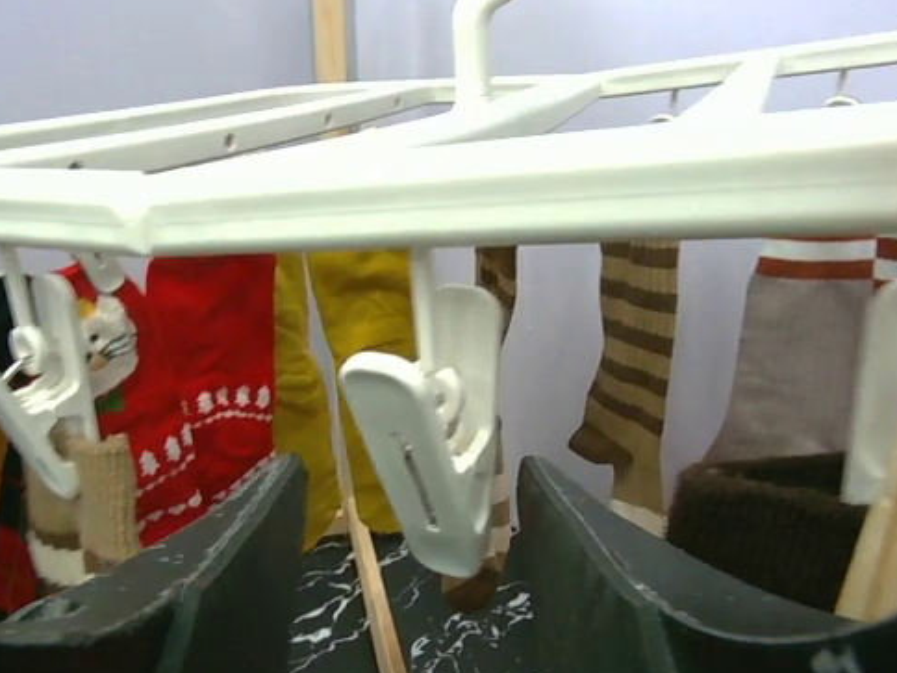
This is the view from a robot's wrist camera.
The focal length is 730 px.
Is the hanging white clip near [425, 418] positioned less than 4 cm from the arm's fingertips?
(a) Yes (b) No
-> (a)
